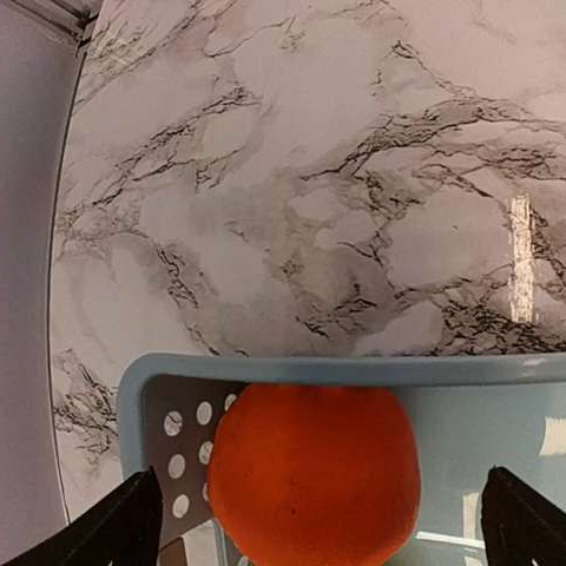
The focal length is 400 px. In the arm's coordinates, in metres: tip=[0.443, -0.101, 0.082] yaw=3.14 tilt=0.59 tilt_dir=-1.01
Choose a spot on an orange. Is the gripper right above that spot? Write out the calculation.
Orange: pixel (315, 484)
Spot straight below the gripper: (320, 497)
Error right in the image ≈ -0.002 m
Error up in the image ≈ 0.003 m
Image right, in the arm's axes = (cos(yaw), sin(yaw)) = (cos(3.14), sin(3.14)) = (-1.000, 0.002)
Image up, in the arm's axes = (-sin(yaw), cos(yaw)) = (-0.002, -1.000)
Move = error right × image right + error up × image up = -0.002 × (-1.000, 0.002) + 0.003 × (-0.002, -1.000) = (0.002, -0.003) m
Goal = tip + move = (0.443, -0.101) + (0.002, -0.003) = (0.445, -0.104) m
Length of the move = √(0.002² + (-0.003)²) = 0.004 m
Lined up (within 0.02 m)? 0.004 < 0.02, so yes
